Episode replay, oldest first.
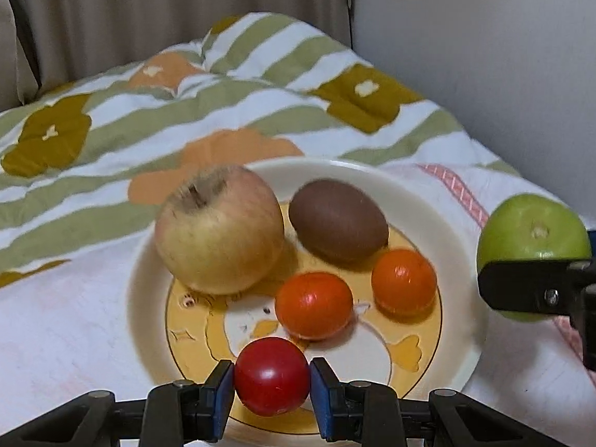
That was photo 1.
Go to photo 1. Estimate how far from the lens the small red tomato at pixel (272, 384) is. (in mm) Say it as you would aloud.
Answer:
One hundred thirty-eight millimetres.
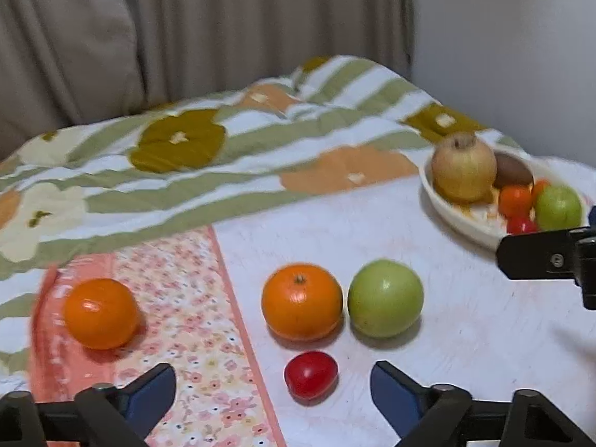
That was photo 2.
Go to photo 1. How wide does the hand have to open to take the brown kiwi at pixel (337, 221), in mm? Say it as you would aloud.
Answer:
Fifty millimetres.
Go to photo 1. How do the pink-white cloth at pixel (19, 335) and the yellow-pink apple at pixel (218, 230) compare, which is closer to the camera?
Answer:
The yellow-pink apple.
